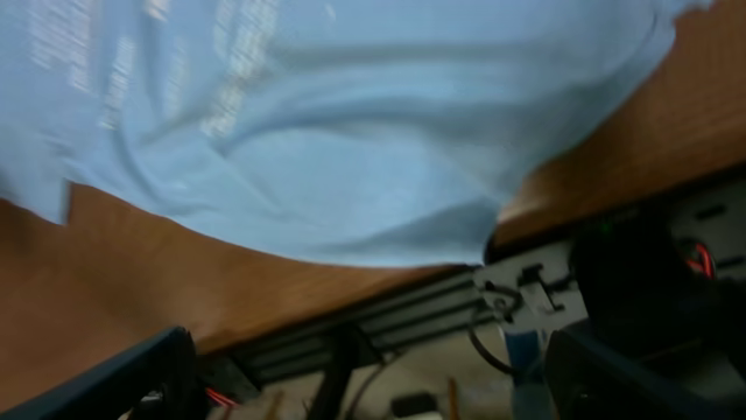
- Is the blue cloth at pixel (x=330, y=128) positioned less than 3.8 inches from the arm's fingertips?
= No.
